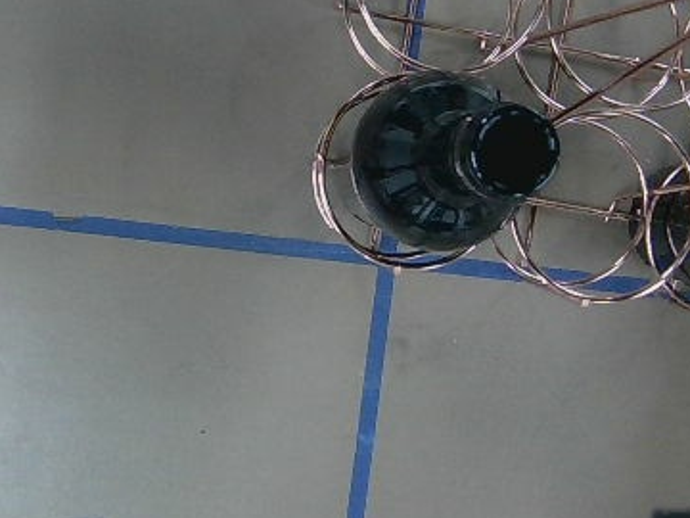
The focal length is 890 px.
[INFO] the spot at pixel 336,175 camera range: 500 millimetres
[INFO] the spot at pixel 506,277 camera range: 511 millimetres
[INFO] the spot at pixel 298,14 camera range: 491 millimetres
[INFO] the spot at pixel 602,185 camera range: 511 millimetres
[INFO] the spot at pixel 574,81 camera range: 505 millimetres
